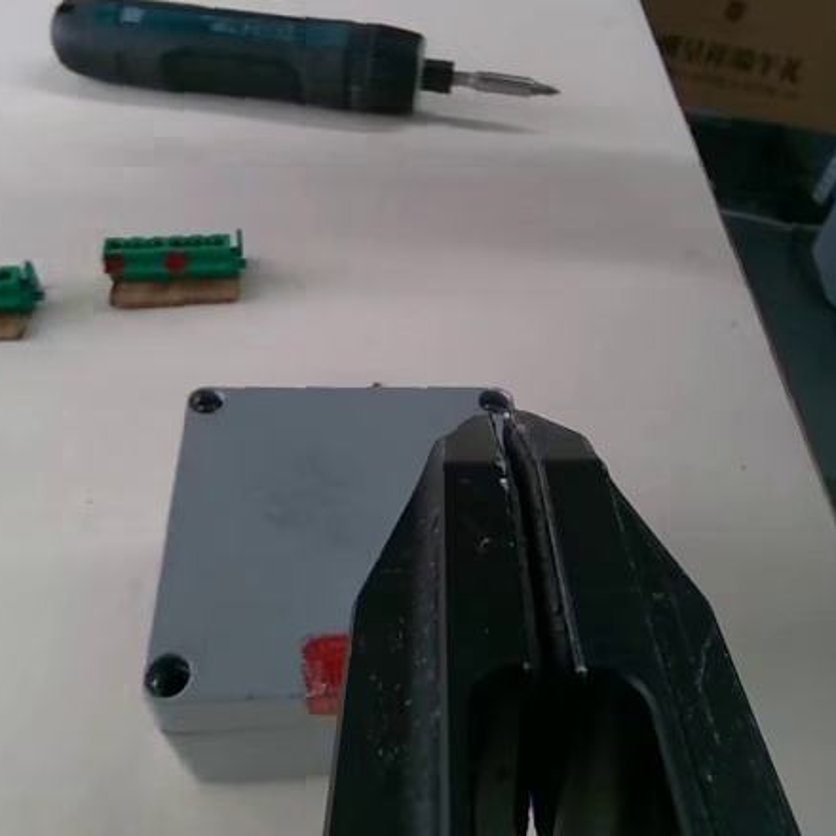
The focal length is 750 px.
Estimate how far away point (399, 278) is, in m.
0.29
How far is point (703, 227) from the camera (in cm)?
33.2
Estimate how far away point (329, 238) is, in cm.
30.0
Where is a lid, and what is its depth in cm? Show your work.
Location: (323, 532)
Edge pixels: (285, 729), (336, 391)
Apparent size = sqrt((336 - 285)^2 + (729 - 391)^2) = 342 px
Real size ≈ 7.3 cm
Depth = focal length * real size / apparent size = 750 * 7.3 / 342 = 16.0 cm
